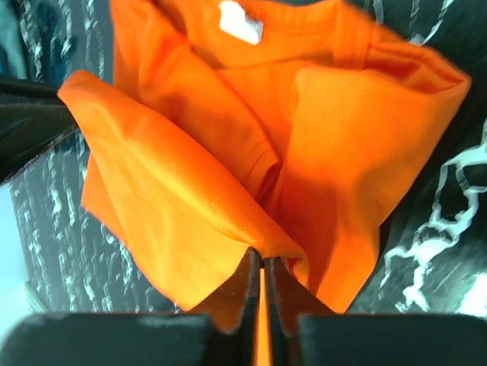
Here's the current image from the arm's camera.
### What distance is the cloth @ <281, 145> from the camera at?
[A] 0.19 m
[B] 0.34 m
A

### Quick sanity check: is the little white tag @ <237, 24> closer than 0.066 m to the end effector tips?
[A] Yes
[B] No
B

### How far left/right must the TCP travel to sit in line with the cloth @ <281, 145>, in metres? No need to be exact.
right: 0.01 m

